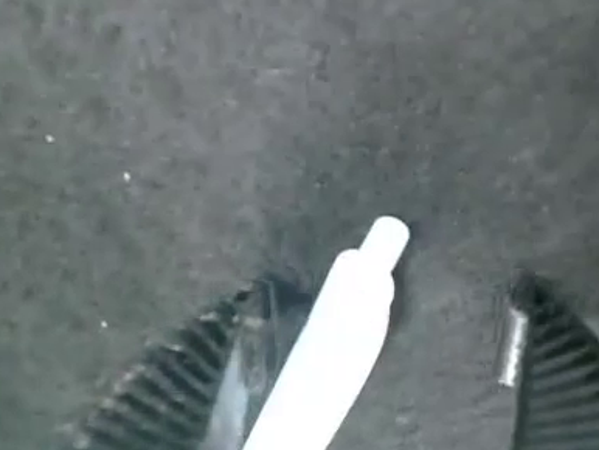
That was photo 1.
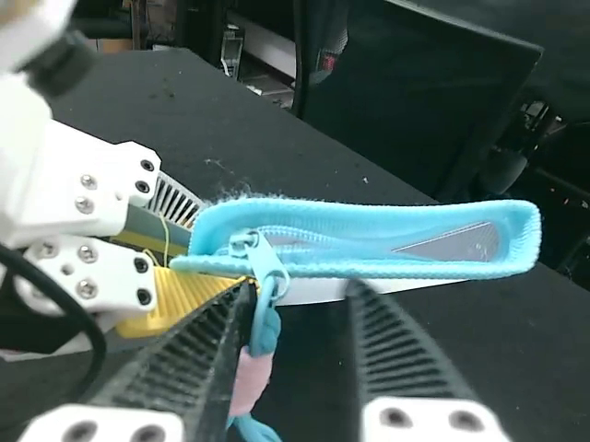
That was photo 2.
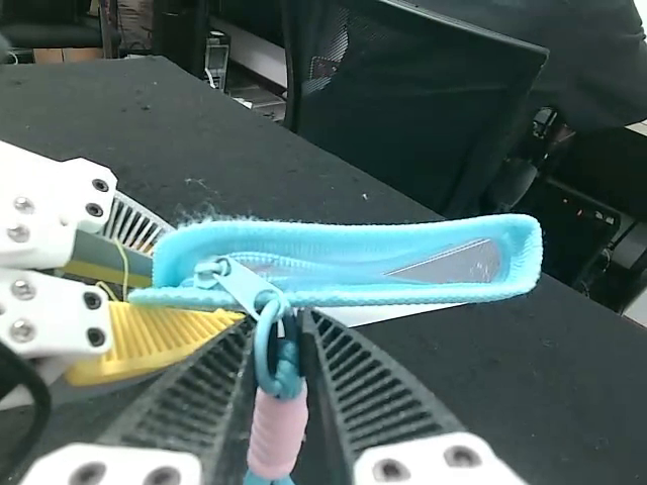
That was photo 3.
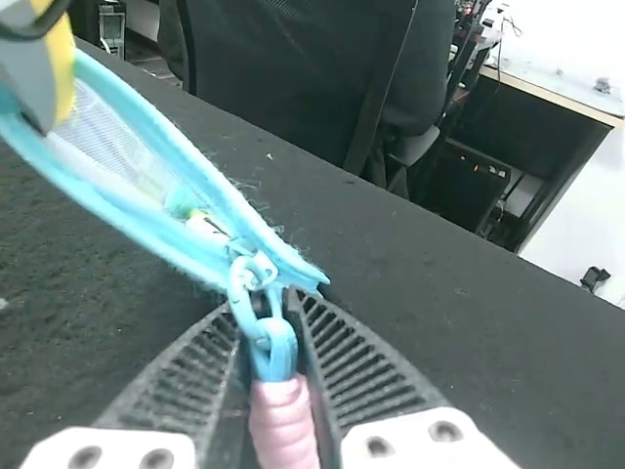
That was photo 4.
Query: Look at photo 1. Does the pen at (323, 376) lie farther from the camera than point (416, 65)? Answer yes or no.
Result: Yes
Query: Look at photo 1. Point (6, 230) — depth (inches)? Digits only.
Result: 4.8
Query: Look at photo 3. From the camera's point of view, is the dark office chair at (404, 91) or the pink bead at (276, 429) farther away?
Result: dark office chair
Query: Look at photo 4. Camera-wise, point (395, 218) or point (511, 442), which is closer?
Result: point (511, 442)
